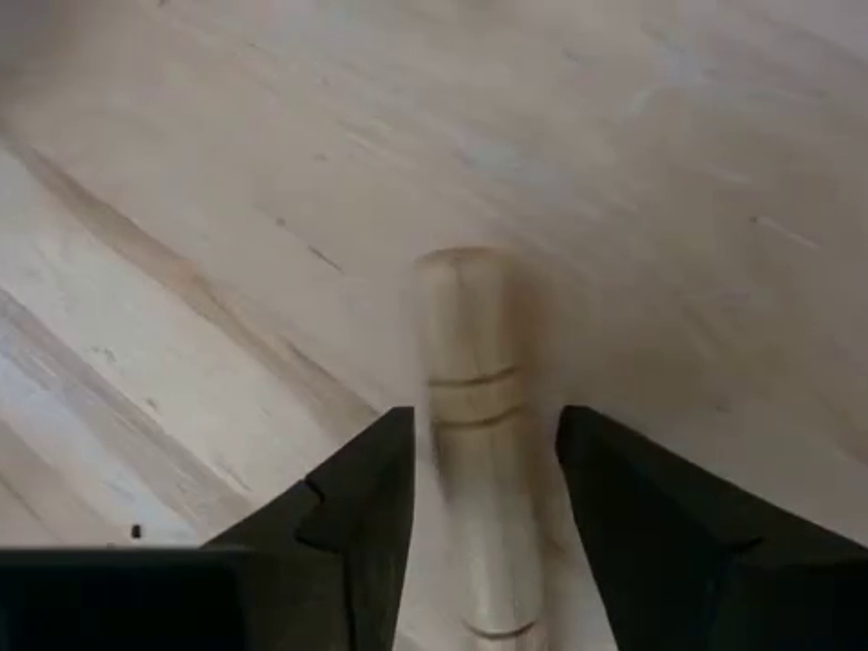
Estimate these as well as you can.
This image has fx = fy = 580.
left-right and up-down from the tool axis to the wooden handle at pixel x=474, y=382 (millimetres; positive means right and down) ... [-3, -10]
